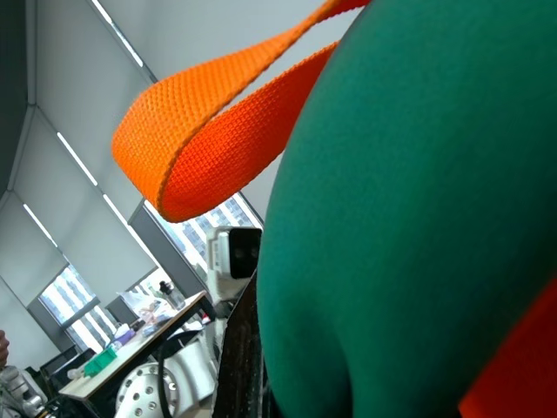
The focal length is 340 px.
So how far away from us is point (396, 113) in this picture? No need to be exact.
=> Estimated at 6 cm.
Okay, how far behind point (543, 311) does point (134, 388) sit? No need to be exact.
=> Depth difference is 26 cm.
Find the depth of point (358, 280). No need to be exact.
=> Around 6 cm.
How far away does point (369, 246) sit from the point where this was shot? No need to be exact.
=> Roughly 6 cm from the viewpoint.
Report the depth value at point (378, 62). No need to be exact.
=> 6 cm or so.
